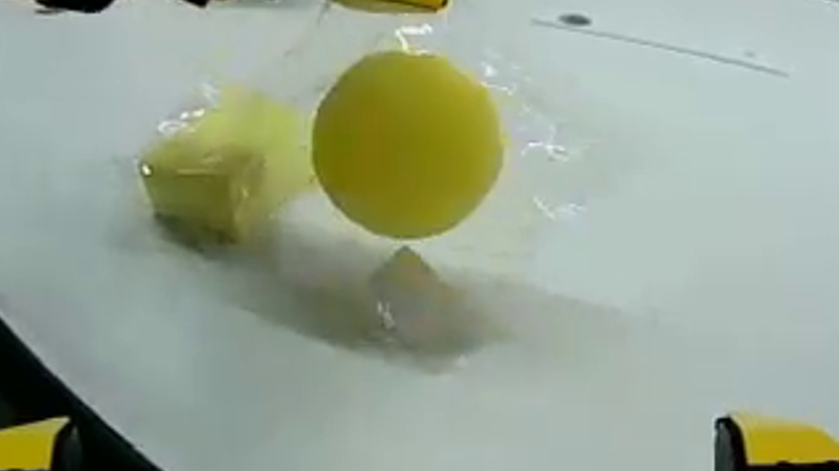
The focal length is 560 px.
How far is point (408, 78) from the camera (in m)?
0.223
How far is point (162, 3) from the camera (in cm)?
82.3
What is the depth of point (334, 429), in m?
0.199
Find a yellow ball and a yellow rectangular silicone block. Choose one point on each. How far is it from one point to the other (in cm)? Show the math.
Yellow ball: at (403, 128), depth: about 22.4 cm
Yellow rectangular silicone block: at (239, 165), depth: about 29.3 cm
Difference across the image: about 8.9 cm
Depth difference = 29.3 - 22.4 = 6.9 cm
Distance = sqrt(difference across the image^2 + depth difference^2) = sqrt(8.9^2 + 6.9^2) = 11.3 cm
